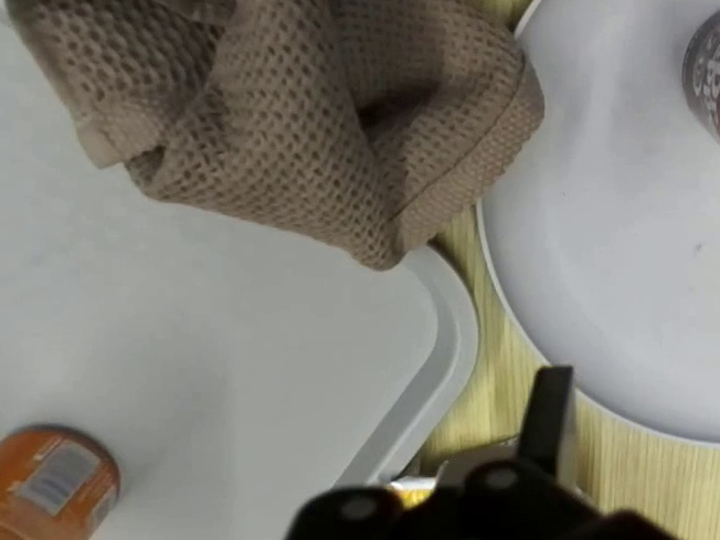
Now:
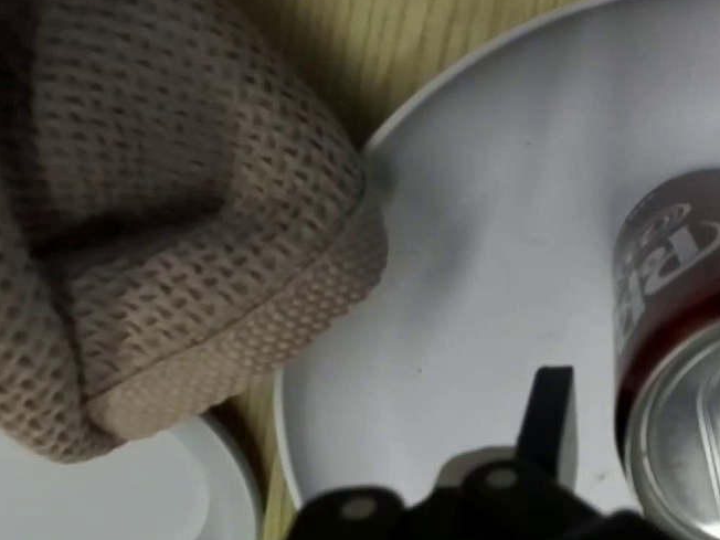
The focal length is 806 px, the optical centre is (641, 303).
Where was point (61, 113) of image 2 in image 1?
[351, 36]
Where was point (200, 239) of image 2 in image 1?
[438, 104]
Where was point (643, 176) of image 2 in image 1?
[692, 20]
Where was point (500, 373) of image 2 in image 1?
[620, 184]
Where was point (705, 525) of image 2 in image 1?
out of view
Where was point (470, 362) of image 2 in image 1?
[598, 180]
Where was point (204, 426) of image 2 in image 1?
[436, 255]
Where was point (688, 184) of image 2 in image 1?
out of view
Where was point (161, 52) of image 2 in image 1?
out of view
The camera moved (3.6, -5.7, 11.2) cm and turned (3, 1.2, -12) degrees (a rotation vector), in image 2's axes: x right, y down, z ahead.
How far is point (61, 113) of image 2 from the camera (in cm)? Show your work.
Same point in image 1: (351, 36)
Lens distortion: small
With the camera's turn undone = (351, 36) rotated by (-3, -1.2, 12) degrees = (394, 25)
Shift in x = 394 − 61 = 333 px
Pixels from centre = 394 − 641 = -247 px
Depth = (focal length × move right − pixels from centre × move ahead) / shift = (806 × 3.6 − (-247) × 11.2) / 333 = (2901.6 − (-2766.4)) / 333 = 5668 / 333 = 17.0 cm
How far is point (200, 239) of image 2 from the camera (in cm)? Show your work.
Same point in image 1: (438, 104)
Lens distortion: small
With the camera's turn undone = (438, 104) rotated by (-3, -1.2, 12) degrees = (464, 108)
Shift in x = 464 − 200 = 264 px
Pixels from centre = 464 − 641 = -177 px
Depth = (focal length × move right − pixels from centre × move ahead) / shift = (806 × 3.6 − (-177) × 11.2) / 264 = (2901.6 − (-1982.4)) / 264 = 4884 / 264 = 18.5 cm
